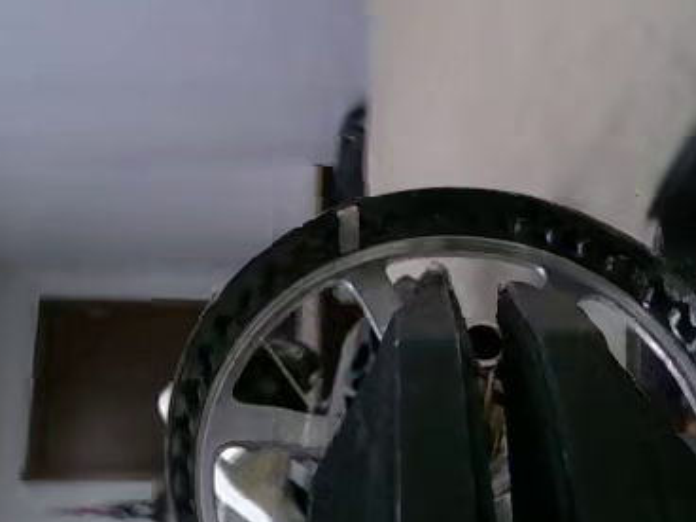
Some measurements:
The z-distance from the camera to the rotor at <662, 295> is 110 millimeters.
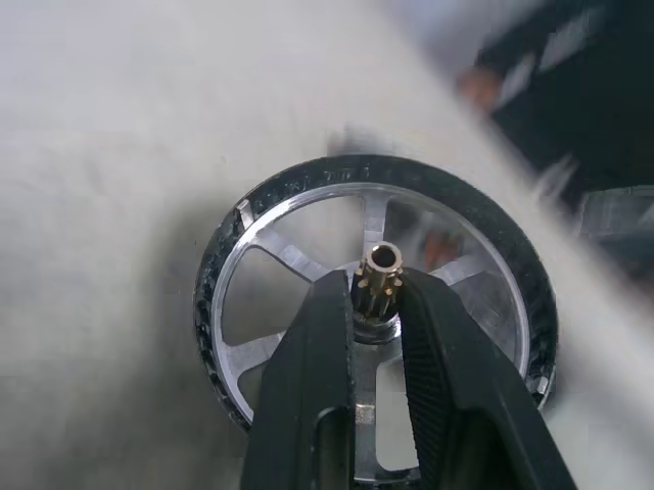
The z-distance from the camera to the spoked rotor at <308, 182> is 121 millimeters.
